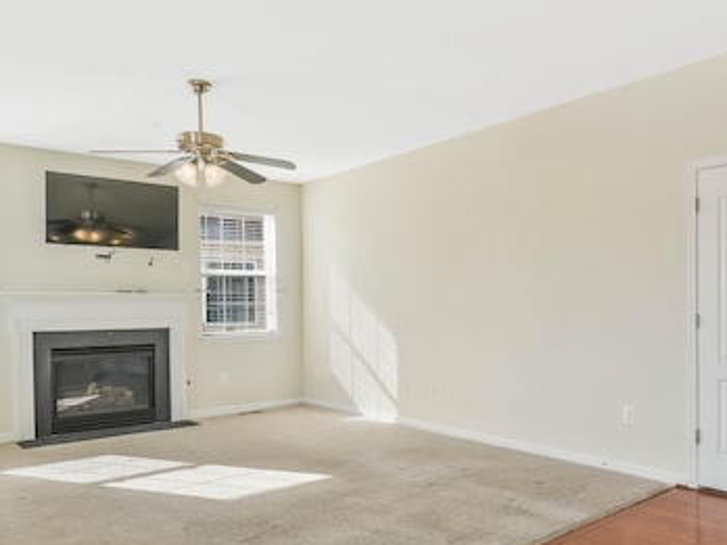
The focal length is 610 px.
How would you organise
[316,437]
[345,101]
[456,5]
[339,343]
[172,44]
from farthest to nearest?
1. [339,343]
2. [316,437]
3. [345,101]
4. [172,44]
5. [456,5]

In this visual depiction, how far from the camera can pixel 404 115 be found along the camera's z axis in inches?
198

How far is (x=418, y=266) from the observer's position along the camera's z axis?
6.03 m

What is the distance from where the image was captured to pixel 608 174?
13.9ft

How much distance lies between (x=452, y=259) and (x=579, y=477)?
235 centimetres

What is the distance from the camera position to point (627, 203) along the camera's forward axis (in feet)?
13.5

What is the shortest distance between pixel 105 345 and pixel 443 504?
4258mm

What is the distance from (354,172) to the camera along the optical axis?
700cm

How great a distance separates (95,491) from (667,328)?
400 cm

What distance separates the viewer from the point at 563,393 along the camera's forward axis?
454 cm

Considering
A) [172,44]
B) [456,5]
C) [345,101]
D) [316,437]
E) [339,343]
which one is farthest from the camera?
[339,343]

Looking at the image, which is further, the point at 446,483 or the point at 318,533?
the point at 446,483

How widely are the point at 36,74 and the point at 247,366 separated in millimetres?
3903

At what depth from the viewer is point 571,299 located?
448cm

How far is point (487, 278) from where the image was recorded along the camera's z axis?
207 inches

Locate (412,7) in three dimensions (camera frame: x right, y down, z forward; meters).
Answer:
(0.28, -1.36, 3.23)

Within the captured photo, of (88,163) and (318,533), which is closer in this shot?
(318,533)

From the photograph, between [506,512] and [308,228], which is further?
[308,228]

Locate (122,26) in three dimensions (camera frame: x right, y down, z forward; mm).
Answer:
(-1257, -1317, 3650)

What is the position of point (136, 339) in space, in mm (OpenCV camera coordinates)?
(-2274, 712, 6767)

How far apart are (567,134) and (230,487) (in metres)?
3.54

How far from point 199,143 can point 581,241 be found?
8.91ft

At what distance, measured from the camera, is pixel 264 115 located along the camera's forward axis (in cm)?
519
